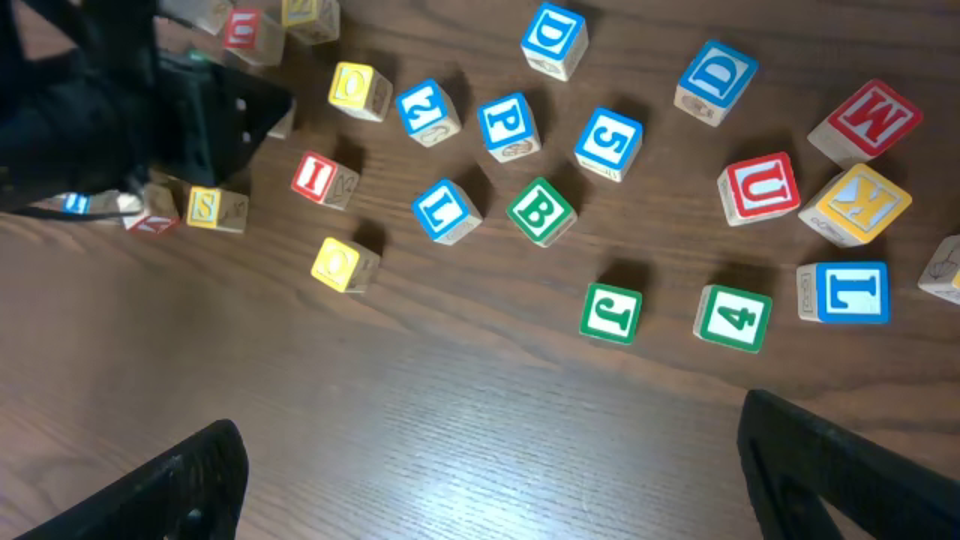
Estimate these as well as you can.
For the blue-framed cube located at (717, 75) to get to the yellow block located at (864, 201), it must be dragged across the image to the right.
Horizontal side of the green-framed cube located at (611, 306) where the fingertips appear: left
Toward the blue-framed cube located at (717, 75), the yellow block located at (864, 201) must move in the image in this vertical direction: up.
